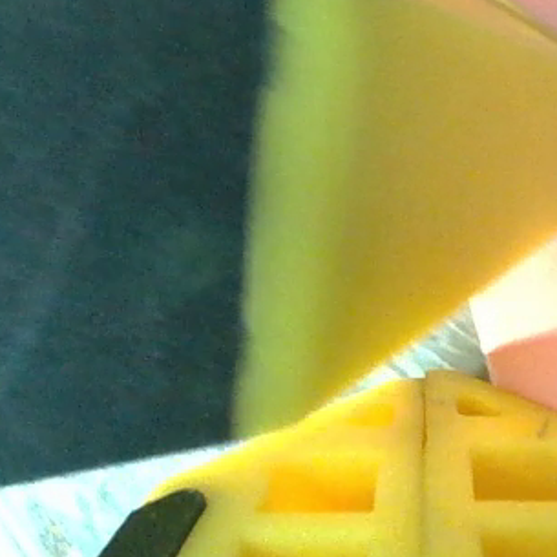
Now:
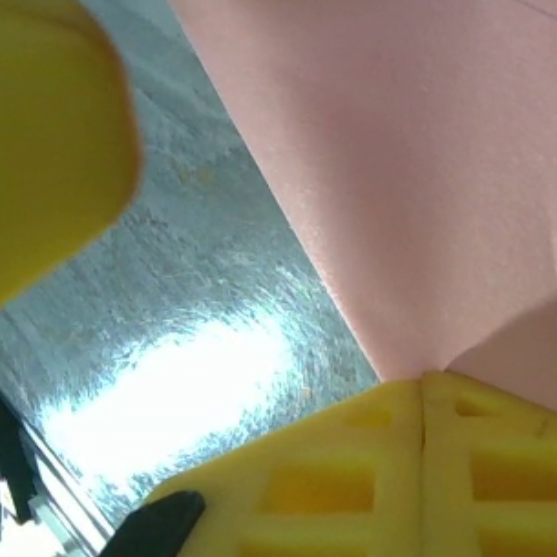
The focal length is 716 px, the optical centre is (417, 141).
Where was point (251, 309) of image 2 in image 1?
hidden
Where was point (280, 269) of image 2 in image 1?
hidden
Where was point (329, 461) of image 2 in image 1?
moved
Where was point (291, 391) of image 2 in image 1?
hidden
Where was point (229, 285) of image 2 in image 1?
hidden
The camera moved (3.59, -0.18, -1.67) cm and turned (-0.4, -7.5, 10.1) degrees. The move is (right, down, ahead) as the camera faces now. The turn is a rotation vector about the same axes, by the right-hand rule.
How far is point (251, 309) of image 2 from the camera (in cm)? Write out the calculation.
Same point in image 1: hidden, so can't triangulate
Estimated depth ~ 12.1 cm
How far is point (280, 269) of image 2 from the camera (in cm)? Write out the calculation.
Same point in image 1: hidden, so can't triangulate
Estimated depth ~ 11.0 cm
